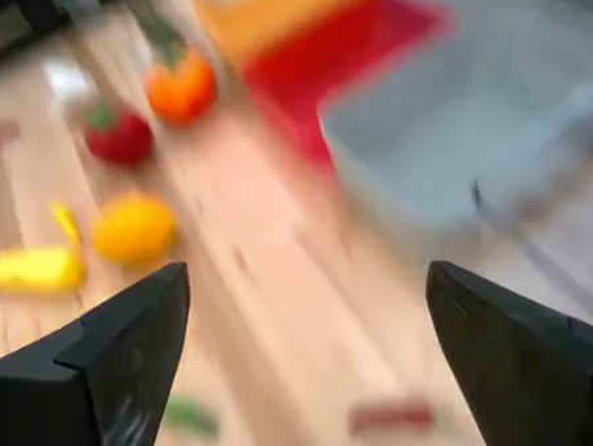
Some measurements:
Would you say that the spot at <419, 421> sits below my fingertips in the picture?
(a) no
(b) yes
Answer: b
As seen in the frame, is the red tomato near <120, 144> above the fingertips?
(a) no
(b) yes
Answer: b
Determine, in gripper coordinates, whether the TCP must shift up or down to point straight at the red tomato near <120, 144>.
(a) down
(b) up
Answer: a
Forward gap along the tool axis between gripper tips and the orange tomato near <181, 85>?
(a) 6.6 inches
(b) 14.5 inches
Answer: b
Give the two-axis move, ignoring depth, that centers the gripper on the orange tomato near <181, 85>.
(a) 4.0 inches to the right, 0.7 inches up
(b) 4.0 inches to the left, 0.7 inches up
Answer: b
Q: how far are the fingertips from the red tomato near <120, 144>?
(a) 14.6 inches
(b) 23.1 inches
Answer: a
